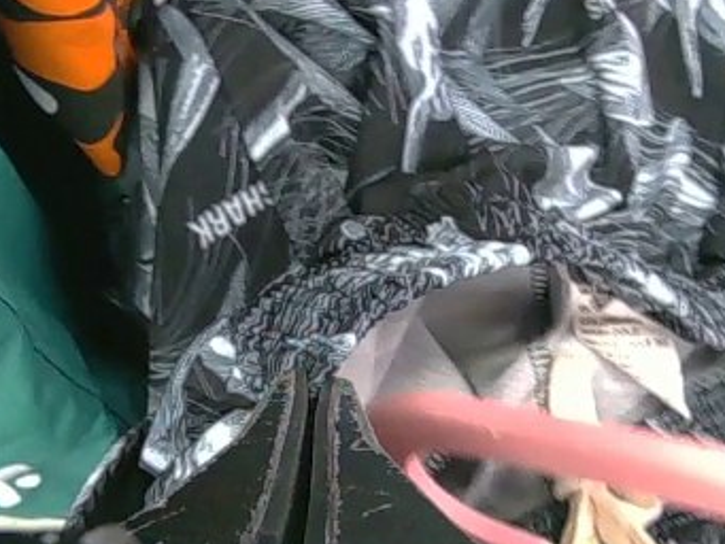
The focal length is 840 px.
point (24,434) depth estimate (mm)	178
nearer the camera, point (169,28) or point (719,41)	point (169,28)
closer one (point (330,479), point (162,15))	point (330,479)
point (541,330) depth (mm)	226
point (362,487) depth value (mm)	91
